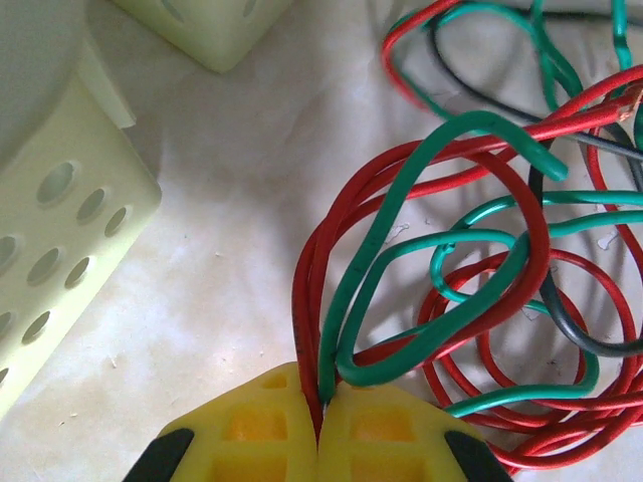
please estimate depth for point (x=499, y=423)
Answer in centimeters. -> Measured from the camera, point (x=499, y=423) is 11.5 cm away.
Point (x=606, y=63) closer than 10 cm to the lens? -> no
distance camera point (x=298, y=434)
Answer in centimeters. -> Seen from the camera, point (x=298, y=434) lies at a depth of 6.3 cm.
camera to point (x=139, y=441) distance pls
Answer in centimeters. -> Point (x=139, y=441) sits 10.8 cm from the camera.
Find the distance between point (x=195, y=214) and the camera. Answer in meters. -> Point (x=195, y=214) sits 0.121 m from the camera.
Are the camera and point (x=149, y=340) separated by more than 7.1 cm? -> yes
